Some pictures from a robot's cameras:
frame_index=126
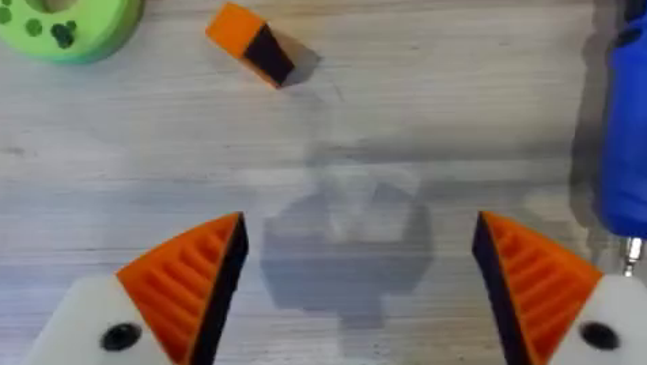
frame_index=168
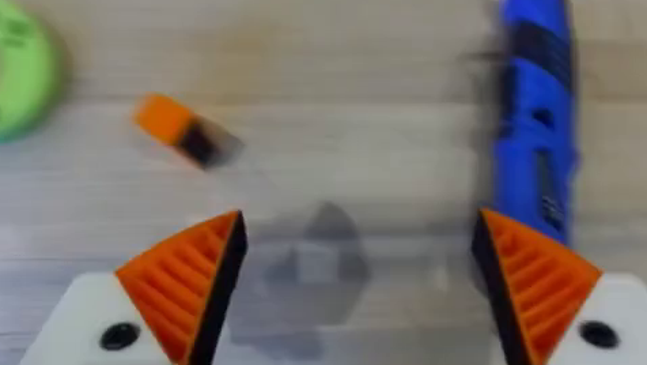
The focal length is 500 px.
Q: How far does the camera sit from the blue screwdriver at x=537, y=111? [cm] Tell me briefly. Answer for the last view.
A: Somewhere near 30.6 cm.
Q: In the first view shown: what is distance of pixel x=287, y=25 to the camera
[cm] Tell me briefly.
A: About 30.2 cm from the camera.
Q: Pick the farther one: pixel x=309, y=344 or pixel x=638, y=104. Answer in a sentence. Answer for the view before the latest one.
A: Pixel x=309, y=344 lies farther out.
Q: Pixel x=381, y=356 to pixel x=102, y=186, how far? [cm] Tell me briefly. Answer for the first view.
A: roughly 20.2 cm
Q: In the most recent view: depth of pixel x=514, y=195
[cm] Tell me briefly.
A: Close to 30.1 cm.
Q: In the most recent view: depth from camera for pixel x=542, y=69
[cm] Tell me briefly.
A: Looks like 31.0 cm.
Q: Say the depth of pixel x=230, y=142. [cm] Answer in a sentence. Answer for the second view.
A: I'd estimate 32.6 cm.
